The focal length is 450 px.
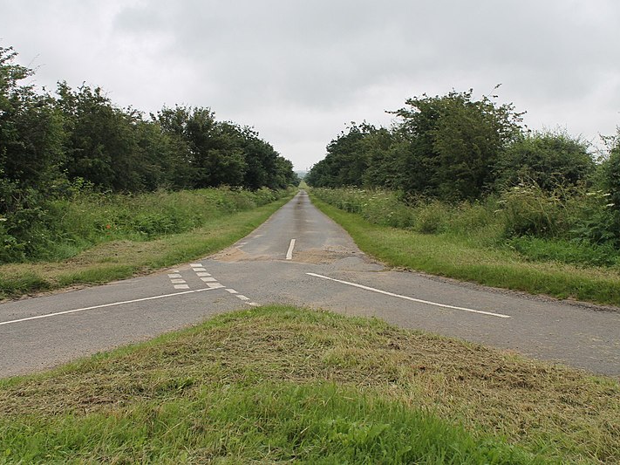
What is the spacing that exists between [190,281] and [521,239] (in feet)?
29.9

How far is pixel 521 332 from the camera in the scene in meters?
6.51

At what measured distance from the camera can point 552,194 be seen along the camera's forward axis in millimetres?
13732

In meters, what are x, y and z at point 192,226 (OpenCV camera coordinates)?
(-5.76, -0.30, 22.07)

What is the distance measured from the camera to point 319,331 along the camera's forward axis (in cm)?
558

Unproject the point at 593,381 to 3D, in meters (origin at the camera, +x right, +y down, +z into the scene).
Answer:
(2.74, 1.44, 4.32)

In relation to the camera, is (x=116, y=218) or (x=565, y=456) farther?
(x=116, y=218)

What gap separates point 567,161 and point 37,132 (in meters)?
18.6

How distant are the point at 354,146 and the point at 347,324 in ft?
194

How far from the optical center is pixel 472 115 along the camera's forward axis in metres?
20.2

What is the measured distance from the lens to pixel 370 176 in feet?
142

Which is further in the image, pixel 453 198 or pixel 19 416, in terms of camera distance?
pixel 453 198

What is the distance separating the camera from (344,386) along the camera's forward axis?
385 centimetres

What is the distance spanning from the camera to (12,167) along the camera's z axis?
572 inches

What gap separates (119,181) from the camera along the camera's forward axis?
25564 mm

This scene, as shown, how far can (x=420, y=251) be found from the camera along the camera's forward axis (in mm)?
13612

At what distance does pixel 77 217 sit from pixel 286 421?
15.0 metres

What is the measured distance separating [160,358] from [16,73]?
48.5ft

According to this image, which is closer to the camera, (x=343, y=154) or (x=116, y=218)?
(x=116, y=218)

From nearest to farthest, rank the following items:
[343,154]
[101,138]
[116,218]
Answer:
[116,218] → [101,138] → [343,154]

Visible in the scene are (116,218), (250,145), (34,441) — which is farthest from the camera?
(250,145)

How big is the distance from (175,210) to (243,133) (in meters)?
34.3

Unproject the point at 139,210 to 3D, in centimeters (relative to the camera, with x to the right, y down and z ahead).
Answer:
(-783, -100, 2079)
